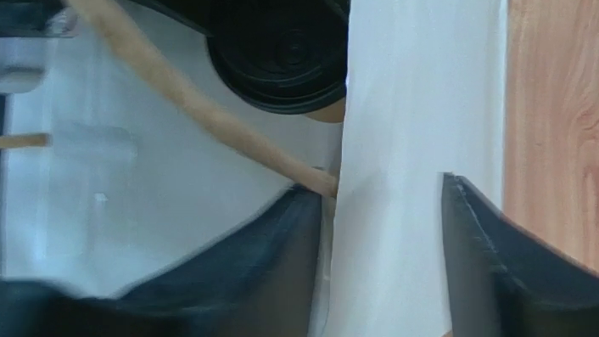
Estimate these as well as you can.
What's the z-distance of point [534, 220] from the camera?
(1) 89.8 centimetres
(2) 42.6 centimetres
2
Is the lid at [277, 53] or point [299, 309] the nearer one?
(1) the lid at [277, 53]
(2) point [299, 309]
2
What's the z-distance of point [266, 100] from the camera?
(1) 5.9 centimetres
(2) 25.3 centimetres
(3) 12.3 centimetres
2
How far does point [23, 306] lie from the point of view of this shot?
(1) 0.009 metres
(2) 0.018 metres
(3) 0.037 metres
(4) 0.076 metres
3
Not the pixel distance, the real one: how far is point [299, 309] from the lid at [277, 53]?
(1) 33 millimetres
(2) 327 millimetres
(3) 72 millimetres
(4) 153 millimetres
4
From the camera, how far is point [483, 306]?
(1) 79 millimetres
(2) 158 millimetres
1
